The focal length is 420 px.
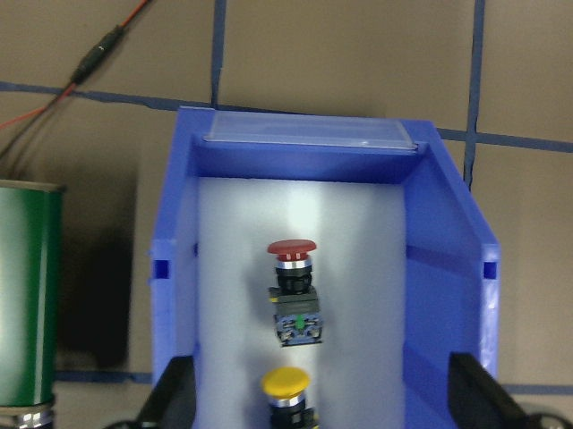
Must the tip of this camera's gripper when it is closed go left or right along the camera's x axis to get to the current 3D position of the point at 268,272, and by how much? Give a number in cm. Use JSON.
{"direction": "left", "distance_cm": 2.8}

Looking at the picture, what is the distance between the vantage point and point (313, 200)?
34.9cm

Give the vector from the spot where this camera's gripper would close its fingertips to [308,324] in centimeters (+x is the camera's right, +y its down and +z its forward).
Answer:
(0.3, 2.6, 15.5)

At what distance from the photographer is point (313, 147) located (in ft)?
0.990

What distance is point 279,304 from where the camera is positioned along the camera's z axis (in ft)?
1.025

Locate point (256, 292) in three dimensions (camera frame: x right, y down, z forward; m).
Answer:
(-0.026, 0.065, 0.344)

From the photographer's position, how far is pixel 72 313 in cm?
35.6

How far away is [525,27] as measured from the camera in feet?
1.287

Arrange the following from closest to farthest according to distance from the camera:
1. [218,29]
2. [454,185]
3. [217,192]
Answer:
[454,185] < [217,192] < [218,29]

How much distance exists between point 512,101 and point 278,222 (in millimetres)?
252

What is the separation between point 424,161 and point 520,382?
24.9 cm

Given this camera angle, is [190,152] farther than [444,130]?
No

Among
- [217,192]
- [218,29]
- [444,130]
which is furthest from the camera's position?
[444,130]

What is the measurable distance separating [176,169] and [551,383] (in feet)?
1.328

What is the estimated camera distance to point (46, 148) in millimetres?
351

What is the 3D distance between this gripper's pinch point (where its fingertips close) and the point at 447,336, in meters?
0.169

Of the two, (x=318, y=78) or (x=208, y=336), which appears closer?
(x=208, y=336)

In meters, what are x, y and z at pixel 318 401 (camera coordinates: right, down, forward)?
(0.025, 0.158, 0.351)

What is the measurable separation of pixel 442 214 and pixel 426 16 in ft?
0.665

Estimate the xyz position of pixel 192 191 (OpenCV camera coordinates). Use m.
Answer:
(-0.069, -0.016, 0.298)

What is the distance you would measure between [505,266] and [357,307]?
0.515 feet

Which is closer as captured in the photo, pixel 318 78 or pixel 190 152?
pixel 190 152

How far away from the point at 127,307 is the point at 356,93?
10.95 inches

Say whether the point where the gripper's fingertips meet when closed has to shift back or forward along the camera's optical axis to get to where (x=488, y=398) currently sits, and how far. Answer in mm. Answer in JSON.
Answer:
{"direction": "back", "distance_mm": 44}

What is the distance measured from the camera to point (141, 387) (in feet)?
1.196

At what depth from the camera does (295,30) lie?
1.214 ft

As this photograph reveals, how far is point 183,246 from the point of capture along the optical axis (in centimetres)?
26.5
